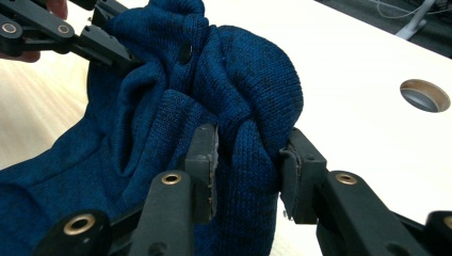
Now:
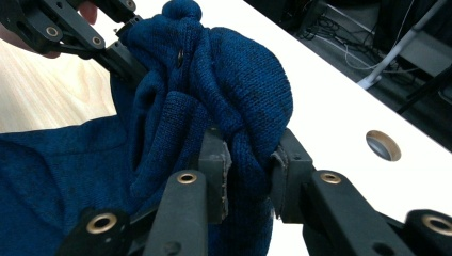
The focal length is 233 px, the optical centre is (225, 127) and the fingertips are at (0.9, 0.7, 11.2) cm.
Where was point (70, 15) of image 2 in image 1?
[25, 7]
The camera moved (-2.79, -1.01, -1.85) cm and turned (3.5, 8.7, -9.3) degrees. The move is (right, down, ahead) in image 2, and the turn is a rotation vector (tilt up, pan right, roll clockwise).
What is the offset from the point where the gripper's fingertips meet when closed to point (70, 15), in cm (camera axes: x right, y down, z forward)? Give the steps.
In image 1: (25, 7)
Lens distortion: small
Corrected for the turn = (25, 7) rotated by (-3.5, -8.7, 9.3) degrees = (-11, -29)
Parallax in x = -11 - 70 = -81 px
Pixels from centre = -11 - 225 = -236 px
Depth = (focal length * move right - pixels from centre * move ahead) / parallax = (233 * (-2.79) - (-236) * (-1.85)) / (-81) = (-650.07 - 436.6) / (-81) = -1086.67 / (-81) = 13.4 cm
Right of the camera ≈ -9.0 cm
Down from the camera ≈ -6.6 cm
Offset = (right, down, depth) - fingertips = (-9.0, -6.6, 13.4) - (0.9, 0.7, 11.2) = (-9.9, -7.3, 2.2) cm
Would the fingertips close on that exact spot? no
